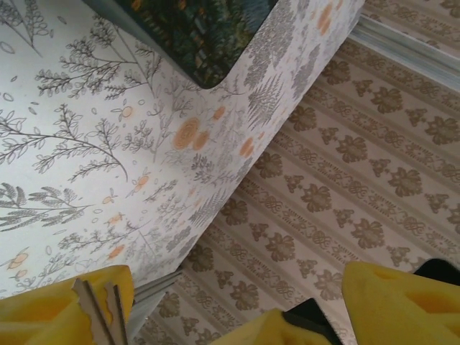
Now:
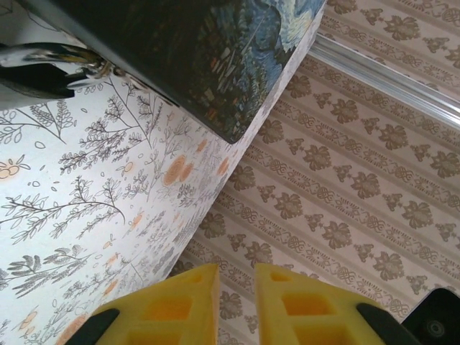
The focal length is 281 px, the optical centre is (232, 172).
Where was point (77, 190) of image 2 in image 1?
[64, 121]
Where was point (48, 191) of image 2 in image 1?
[25, 111]
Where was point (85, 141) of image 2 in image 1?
[68, 61]
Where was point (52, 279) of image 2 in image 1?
[43, 222]
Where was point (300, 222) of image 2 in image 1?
[328, 216]
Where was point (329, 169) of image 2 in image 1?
[364, 162]
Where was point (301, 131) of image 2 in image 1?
[336, 120]
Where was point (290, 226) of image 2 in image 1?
[316, 219]
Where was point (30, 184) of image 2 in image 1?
[1, 95]
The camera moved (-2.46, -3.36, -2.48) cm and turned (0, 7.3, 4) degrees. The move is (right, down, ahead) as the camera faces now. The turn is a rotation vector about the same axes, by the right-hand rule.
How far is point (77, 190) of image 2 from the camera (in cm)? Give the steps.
In image 1: (64, 121)
Lens distortion: small
Corrected for the turn = (64, 121) rotated by (0, -7.3, -4) degrees = (8, 131)
Disparity in x = 8 - 77 = -69 px
Pixels from centre = 8 - 232 = -224 px
Depth = (focal length * move right - pixels from centre * move ahead) / disparity = (281 * (-2.46) - (-224) * (-2.48)) / (-69) = (-691.26 - 555.52) / (-69) = -1246.78 / (-69) = 18.1 cm
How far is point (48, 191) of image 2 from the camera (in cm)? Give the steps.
In image 1: (25, 111)
Lens distortion: small
Corrected for the turn = (25, 111) rotated by (0, -7.3, -4) degrees = (-41, 122)
Disparity in x = -41 - 48 = -89 px
Pixels from centre = -41 - 232 = -273 px
Depth = (focal length * move right - pixels from centre * move ahead) / disparity = (281 * (-2.46) - (-273) * (-2.48)) / (-89) = (-691.26 - 677.04) / (-89) = -1368.3 / (-89) = 15.4 cm
